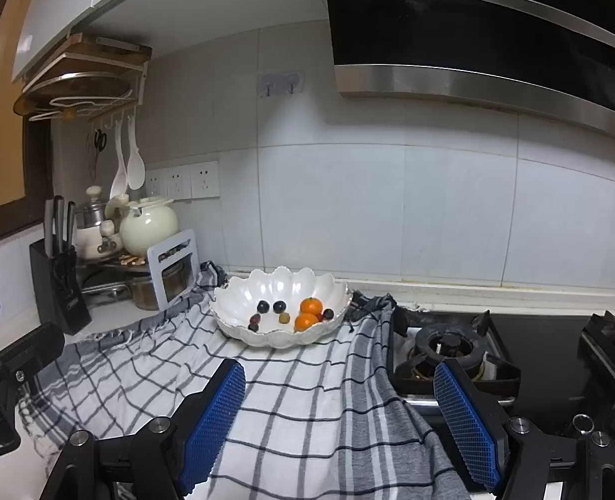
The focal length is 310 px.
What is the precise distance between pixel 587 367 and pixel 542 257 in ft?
0.999

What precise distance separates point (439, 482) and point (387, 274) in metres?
0.510

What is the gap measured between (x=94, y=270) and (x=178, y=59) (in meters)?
0.673

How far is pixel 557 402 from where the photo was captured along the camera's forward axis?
1.028ft

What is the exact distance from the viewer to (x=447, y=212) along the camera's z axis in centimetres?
62.5

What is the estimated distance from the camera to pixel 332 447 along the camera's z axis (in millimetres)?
322

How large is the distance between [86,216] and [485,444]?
903 mm

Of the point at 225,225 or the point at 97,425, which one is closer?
the point at 97,425

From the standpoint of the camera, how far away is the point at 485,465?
5.7cm

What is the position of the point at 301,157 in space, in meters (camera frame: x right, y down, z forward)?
(-0.016, -0.208, 0.672)

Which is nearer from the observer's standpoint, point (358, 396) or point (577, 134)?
point (358, 396)

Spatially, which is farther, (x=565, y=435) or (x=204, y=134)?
(x=204, y=134)

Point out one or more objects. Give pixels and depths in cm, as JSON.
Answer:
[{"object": "gas stove", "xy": [455, 348], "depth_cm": 42.7}]

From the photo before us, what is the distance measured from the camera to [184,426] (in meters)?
0.074

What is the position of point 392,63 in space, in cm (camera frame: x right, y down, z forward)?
(13.9, -33.3, 45.9)

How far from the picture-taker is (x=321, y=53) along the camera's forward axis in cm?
58.6

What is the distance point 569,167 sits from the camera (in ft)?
1.661

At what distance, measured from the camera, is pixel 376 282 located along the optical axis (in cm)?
70.3
